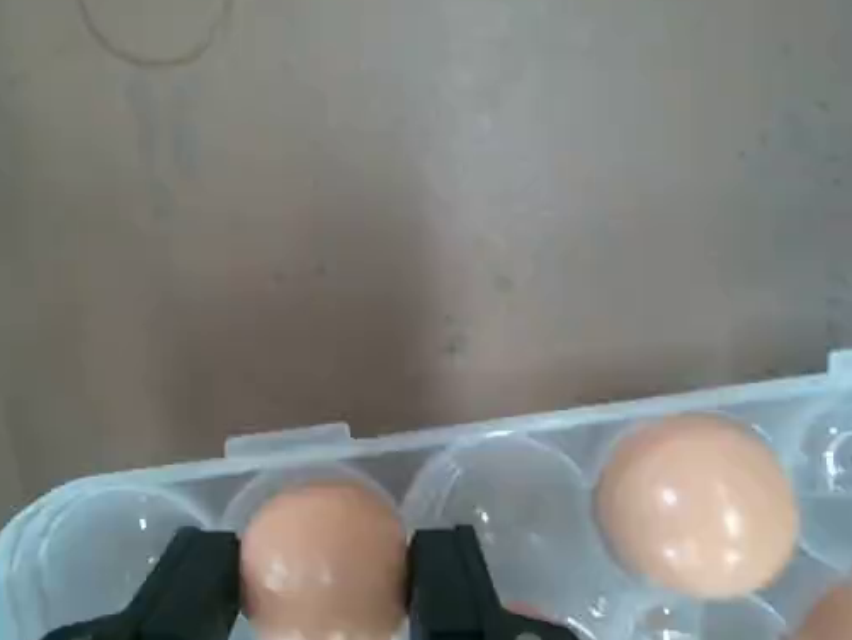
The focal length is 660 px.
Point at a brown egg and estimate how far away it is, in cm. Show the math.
Location: (694, 502)
Opposite edges: (661, 584), (740, 425)
Apparent span = sqrt((740 - 661)^2 + (584 - 425)^2) = 178 px
Real span: about 4.0 cm
Distance from the camera = focal length * real span / apparent span = 660 * 4.0 / 178 = 14.8 cm
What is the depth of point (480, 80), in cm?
17.6
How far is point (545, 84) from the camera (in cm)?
17.6
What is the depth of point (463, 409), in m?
0.190
